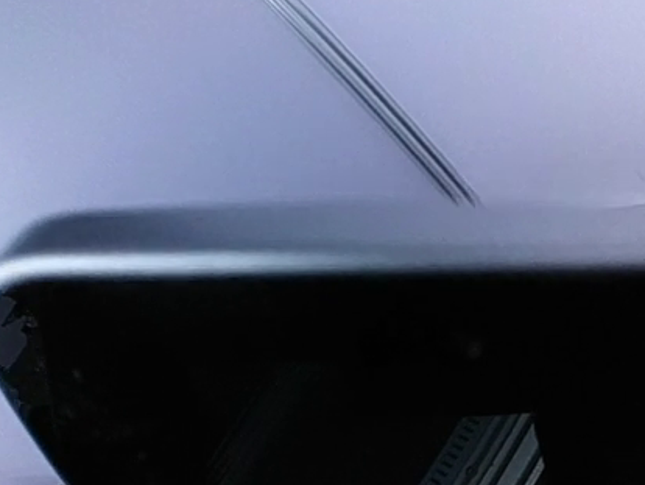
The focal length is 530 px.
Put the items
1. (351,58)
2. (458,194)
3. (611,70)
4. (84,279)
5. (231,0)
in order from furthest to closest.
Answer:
1. (458,194)
2. (351,58)
3. (231,0)
4. (611,70)
5. (84,279)

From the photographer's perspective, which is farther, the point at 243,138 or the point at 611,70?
the point at 243,138

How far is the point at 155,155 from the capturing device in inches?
25.11

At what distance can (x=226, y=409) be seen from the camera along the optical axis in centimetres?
4.6

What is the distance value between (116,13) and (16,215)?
29.0 centimetres

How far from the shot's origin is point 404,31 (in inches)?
26.15

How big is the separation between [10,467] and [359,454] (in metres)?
0.65

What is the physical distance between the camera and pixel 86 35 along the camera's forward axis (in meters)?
0.60

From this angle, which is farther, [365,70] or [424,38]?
[365,70]

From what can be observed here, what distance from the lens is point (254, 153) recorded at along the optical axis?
70.2 centimetres

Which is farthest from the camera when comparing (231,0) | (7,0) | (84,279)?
(231,0)

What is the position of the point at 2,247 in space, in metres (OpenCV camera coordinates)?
(-0.374, 0.002, 0.541)

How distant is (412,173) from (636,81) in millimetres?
395

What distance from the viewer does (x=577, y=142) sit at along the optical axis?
61.5 centimetres

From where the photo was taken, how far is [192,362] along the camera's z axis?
4.3 cm

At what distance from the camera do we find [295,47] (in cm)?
75.0

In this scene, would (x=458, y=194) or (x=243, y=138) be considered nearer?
(x=243, y=138)

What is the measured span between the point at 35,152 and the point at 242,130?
0.27 m

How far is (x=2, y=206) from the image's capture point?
54.4 centimetres

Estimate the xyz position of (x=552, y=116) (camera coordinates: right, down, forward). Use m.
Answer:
(0.288, -0.162, 0.612)

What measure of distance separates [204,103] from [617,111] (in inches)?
20.39

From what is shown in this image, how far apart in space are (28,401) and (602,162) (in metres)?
0.70

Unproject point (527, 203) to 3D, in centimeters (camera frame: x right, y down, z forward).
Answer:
(31.4, -6.2, 77.0)
